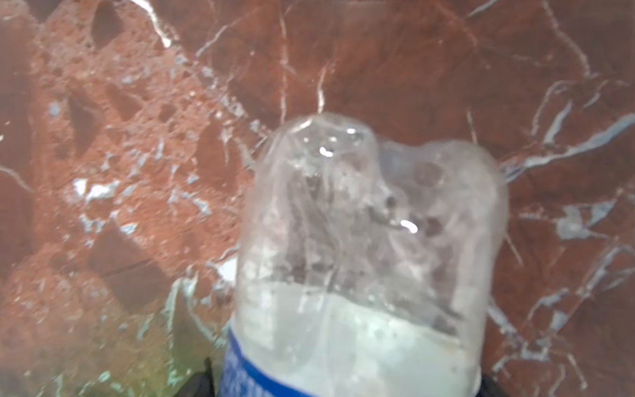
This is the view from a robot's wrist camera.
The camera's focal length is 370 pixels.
**Please report the distance between the lens and the spot at pixel x=596, y=313. [centimetres] Roughly is fine.**
Looks like 10 cm.

**Report the depth value at the spot at pixel x=560, y=238. [centimetres] Roughly is fine.**
I'd say 10 cm.

**Guess how far the spot at pixel x=220, y=211 is from the lens. [centimetres] Roughly is fine.**
Depth: 13 cm.

**What is the direct line distance between the spot at pixel x=495, y=54 and the spot at pixel x=596, y=313? [centimetres] Roughly is fine.**
7 cm

**What's the camera's distance to the spot at pixel x=495, y=54? [centimetres] Roughly is fine.**
Estimated at 10 cm.

**Which is more close to camera, the spot at pixel x=615, y=144 or the spot at pixel x=261, y=54?**
The spot at pixel x=615, y=144 is the nearer one.

